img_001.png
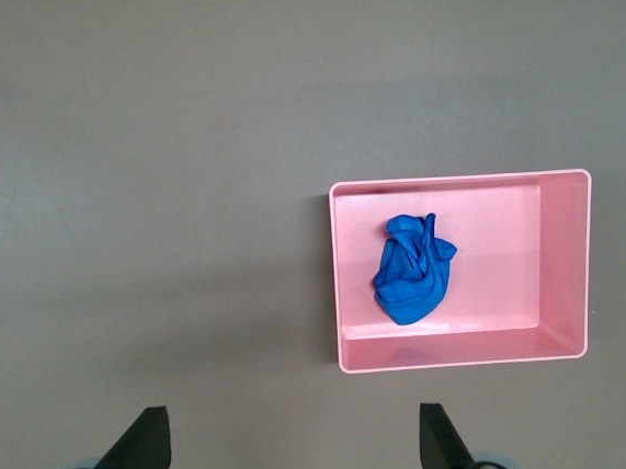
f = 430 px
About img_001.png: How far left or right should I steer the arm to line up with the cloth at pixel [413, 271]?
Looks like 13.8 cm right.

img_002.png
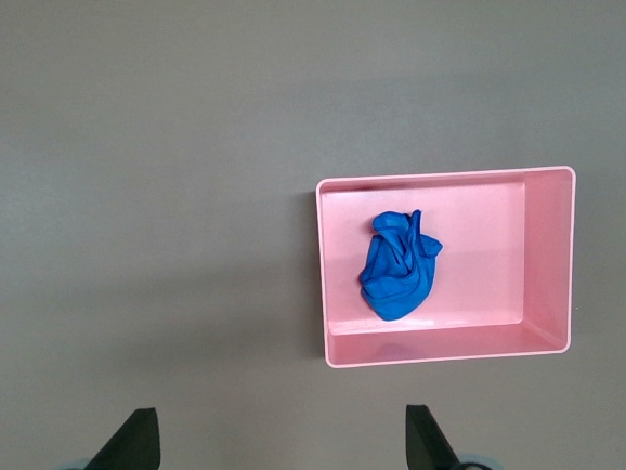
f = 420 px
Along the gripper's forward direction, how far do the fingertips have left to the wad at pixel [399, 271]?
Close to 41.9 cm.

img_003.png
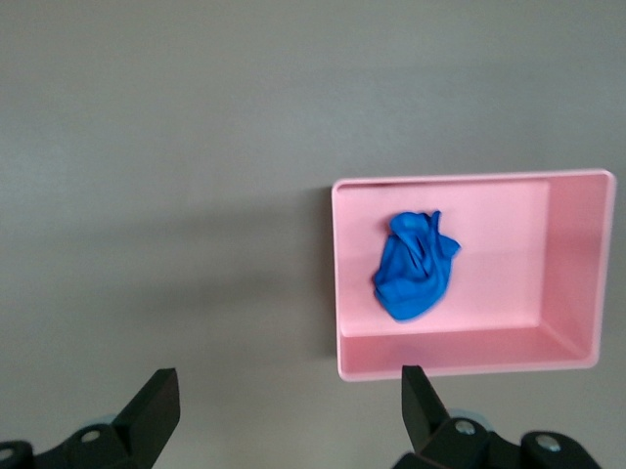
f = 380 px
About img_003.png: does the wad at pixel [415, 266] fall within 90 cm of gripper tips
Yes.

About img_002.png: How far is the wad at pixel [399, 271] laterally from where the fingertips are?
13.8 cm right, approximately.

